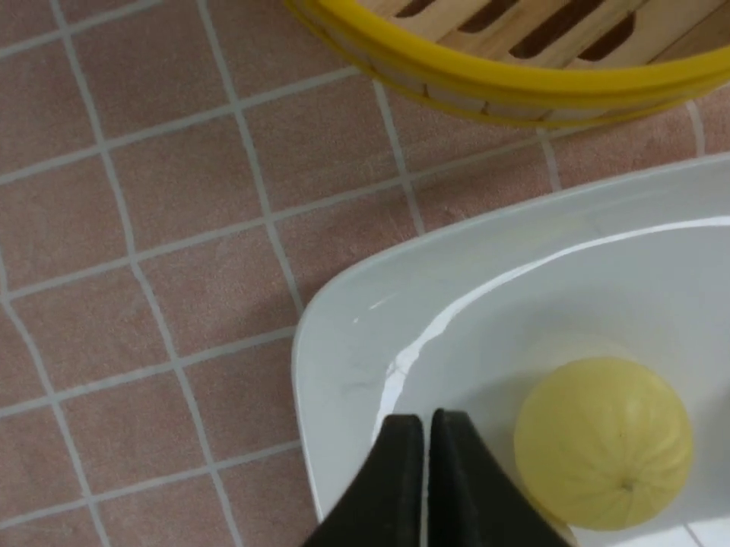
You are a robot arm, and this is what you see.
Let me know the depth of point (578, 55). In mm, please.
about 205 millimetres
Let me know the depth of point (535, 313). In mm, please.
about 234 millimetres
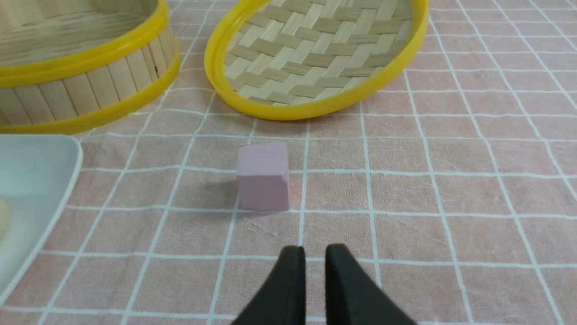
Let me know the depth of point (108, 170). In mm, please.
about 327 millimetres
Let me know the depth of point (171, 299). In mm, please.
about 241 millimetres
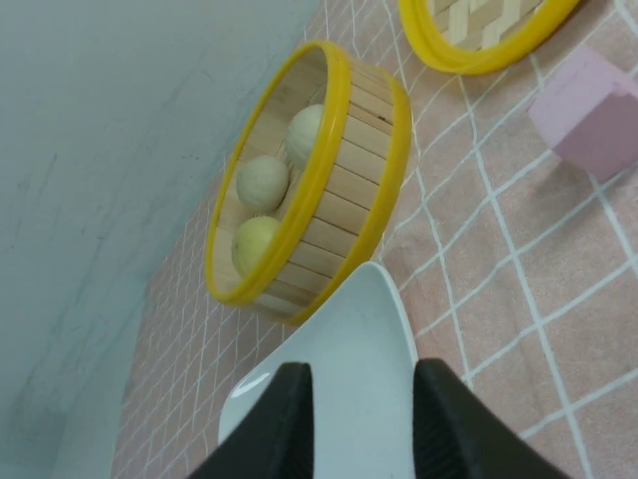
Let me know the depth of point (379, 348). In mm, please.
about 356 millimetres
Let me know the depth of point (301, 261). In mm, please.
about 411 millimetres
